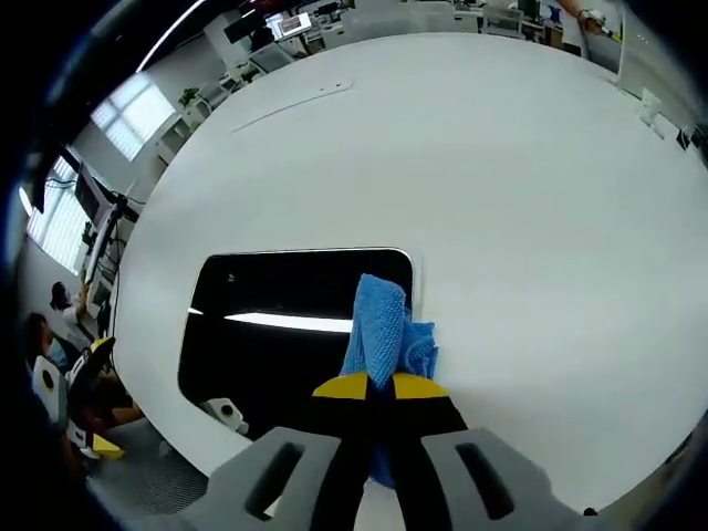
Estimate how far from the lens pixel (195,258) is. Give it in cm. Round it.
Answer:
roughly 22cm
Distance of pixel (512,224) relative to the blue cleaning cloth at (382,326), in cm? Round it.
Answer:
roughly 13cm
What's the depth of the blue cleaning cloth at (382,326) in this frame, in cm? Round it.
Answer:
roughly 10cm
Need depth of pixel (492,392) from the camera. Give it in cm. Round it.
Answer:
roughly 11cm
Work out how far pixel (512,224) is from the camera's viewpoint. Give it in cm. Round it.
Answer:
roughly 15cm
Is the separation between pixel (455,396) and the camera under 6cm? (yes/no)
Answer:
no
